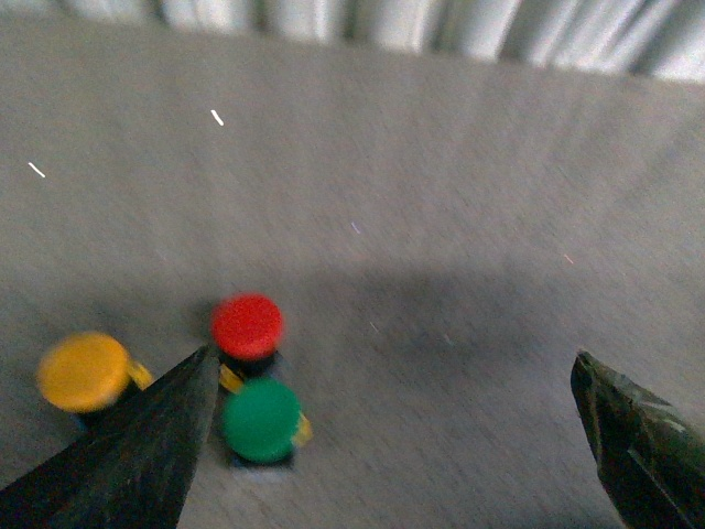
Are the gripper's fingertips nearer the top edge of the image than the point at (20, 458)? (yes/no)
yes
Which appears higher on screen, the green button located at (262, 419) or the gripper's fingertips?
the gripper's fingertips
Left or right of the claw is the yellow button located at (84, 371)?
left
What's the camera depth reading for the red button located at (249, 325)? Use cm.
24.4 cm
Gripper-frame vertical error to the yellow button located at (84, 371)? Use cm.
down: 7.5 cm
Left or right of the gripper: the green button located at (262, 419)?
left
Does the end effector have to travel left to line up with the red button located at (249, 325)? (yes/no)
yes
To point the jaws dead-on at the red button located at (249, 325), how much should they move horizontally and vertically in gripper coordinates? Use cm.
left: 6.6 cm / down: 7.9 cm
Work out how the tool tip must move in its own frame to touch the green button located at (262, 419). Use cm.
left: 5.3 cm / down: 10.5 cm / forward: 7.6 cm
